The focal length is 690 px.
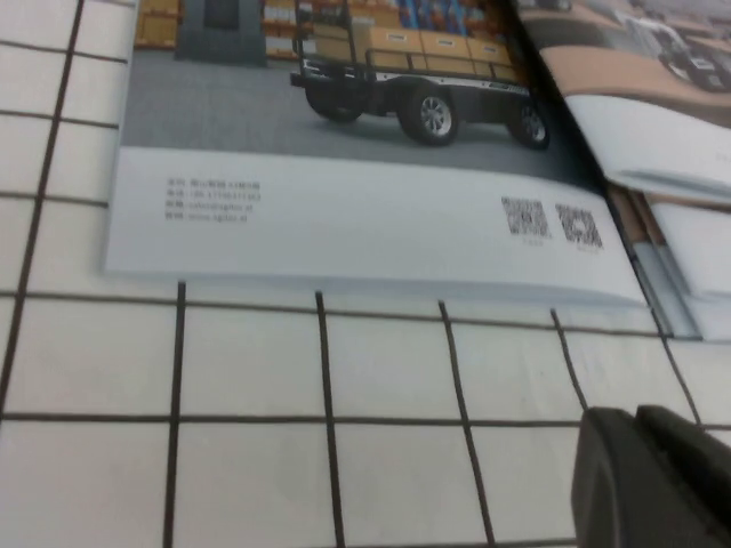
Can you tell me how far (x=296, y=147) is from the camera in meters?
0.28

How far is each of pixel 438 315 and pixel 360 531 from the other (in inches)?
3.43

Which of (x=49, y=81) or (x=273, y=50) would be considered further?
(x=273, y=50)

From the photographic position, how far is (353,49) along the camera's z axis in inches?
12.71

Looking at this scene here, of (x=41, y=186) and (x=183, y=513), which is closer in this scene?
(x=183, y=513)

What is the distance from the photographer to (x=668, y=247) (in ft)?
0.98

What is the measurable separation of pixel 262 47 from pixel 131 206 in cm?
10.7

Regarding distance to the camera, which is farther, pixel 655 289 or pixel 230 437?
pixel 655 289

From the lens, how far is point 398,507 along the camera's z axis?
21.5 cm

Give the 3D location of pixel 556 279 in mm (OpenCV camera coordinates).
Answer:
(77, -1, 270)

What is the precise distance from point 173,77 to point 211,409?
0.491 feet

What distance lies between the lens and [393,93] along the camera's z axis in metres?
0.31

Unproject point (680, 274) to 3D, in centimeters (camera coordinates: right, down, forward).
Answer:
(13.5, -0.3, 29.4)

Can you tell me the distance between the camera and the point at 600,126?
30.7 centimetres

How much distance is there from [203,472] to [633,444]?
0.14 m

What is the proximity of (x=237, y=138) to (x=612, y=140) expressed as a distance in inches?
6.35

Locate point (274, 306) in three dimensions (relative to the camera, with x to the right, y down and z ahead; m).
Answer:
(-0.030, 0.009, 0.244)

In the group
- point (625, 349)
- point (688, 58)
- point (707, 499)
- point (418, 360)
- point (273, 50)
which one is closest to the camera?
point (707, 499)

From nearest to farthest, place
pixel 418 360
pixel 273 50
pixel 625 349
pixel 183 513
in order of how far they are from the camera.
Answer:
1. pixel 183 513
2. pixel 418 360
3. pixel 625 349
4. pixel 273 50

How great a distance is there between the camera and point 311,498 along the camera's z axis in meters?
0.21

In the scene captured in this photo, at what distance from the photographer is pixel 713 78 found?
386 mm

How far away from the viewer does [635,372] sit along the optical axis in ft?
0.89

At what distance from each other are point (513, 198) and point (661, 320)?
0.08 metres
